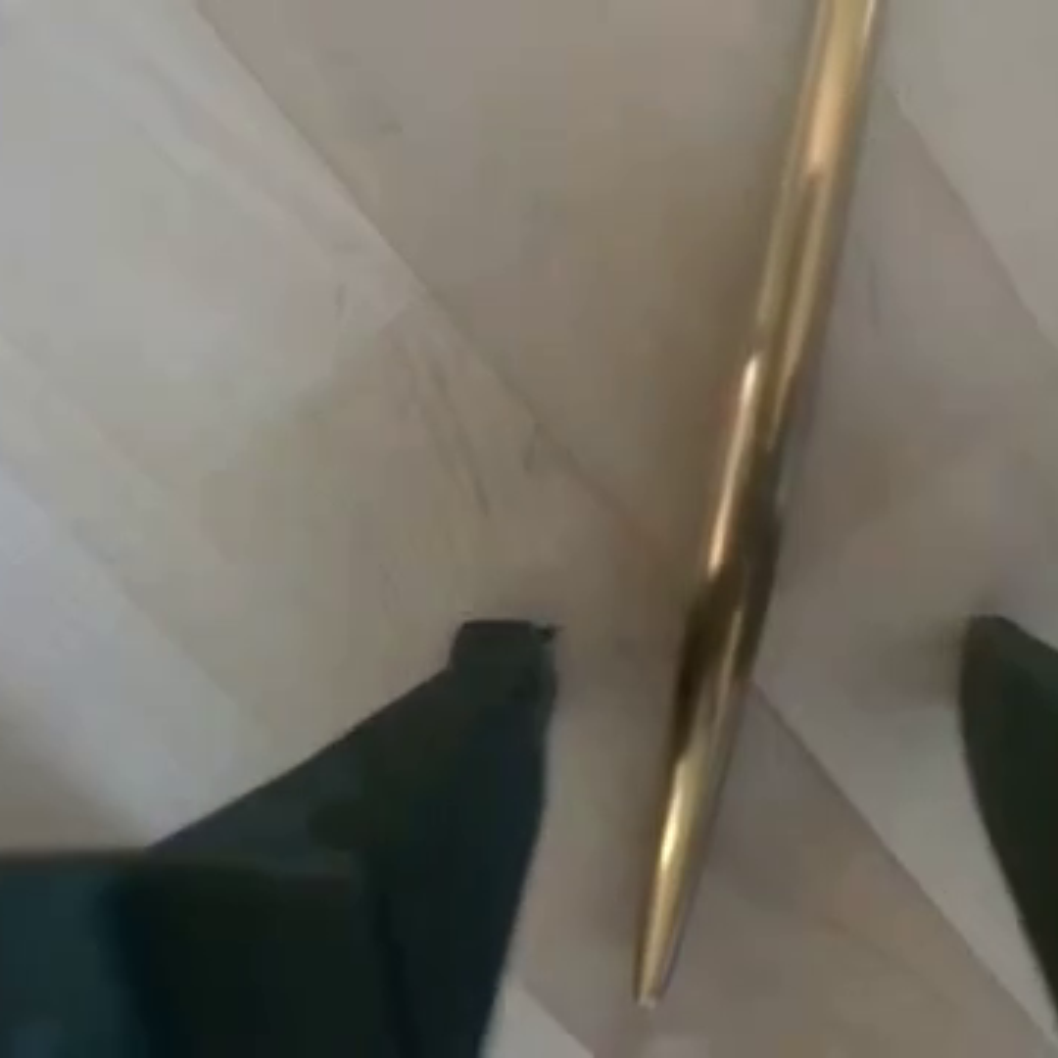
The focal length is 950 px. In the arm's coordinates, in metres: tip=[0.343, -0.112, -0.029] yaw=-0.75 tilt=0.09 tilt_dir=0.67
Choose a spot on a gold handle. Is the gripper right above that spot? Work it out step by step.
Gold handle: pixel (756, 474)
Where the gripper would land: (751, 693)
Offset right in the image ≈ -0.002 m
Offset up in the image ≈ 0.028 m
Image right, in the arm's axes = (cos(yaw), sin(yaw)) = (cos(-0.75), sin(-0.75)) = (0.732, -0.682)
Image up, in the arm's axes = (-sin(yaw), cos(yaw)) = (0.682, 0.732)
Move = offset right · image right + offset up · image up = -0.002 · (0.732, -0.682) + 0.028 · (0.682, 0.732) = (0.018, 0.022) m
New position = tip + move = (0.343, -0.112) + (0.018, 0.022) = (0.361, -0.090) m
Distance to move = √(0.018² + 0.022²) = 0.028 m
Lined up (within 0.02 m)? 0.028 ≥ 0.02, so no
